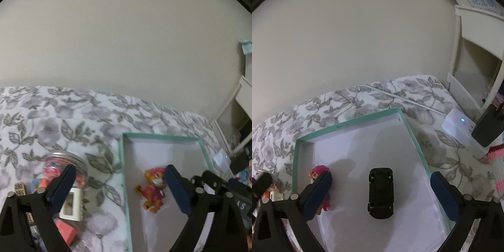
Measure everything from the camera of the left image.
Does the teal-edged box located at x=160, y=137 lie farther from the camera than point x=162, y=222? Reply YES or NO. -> YES
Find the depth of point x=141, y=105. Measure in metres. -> 0.371 m
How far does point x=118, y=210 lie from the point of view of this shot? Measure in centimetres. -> 16.2 cm
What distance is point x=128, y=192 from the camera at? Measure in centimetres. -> 18.7 cm
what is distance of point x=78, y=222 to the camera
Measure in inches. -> 5.2 in
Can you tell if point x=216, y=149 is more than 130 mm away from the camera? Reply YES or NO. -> YES
